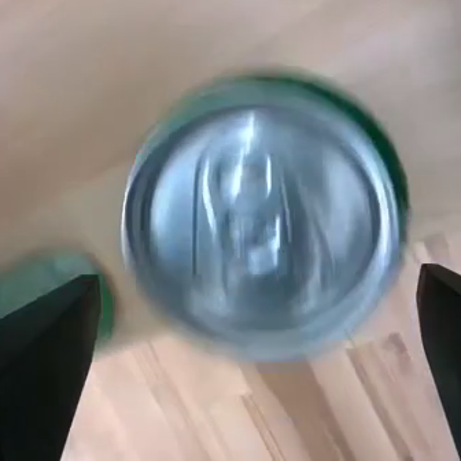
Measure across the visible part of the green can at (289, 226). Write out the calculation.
True size ≈ 5.8 cm
Edge pixels: (147, 138), (387, 288)
Size in pixels = √((387 - 147)² + (288 - 138)²) = 283 px
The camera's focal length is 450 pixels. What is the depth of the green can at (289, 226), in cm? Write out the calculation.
Distance from the camera = focal length · true size / size in pixels = 450 · 5.8 / 283 = 9.2 cm
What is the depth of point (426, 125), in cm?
18.7
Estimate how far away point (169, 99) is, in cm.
21.2
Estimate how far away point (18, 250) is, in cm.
24.5
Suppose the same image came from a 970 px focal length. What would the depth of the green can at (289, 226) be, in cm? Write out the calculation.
Distance from the camera = focal length · true size / size in pixels = 970 · 5.8 / 283 = 19.9 cm
